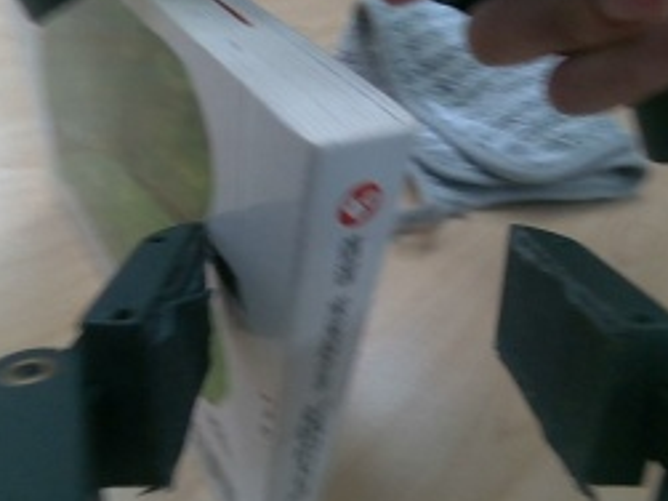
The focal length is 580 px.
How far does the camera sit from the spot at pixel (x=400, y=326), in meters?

0.219 m

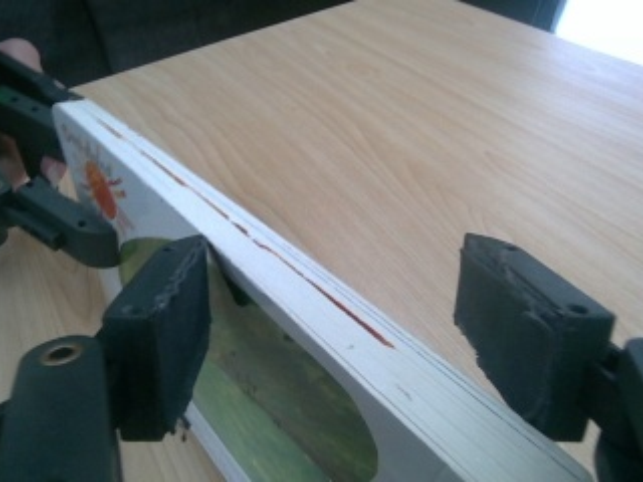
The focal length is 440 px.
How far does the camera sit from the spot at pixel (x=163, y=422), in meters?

0.070 m

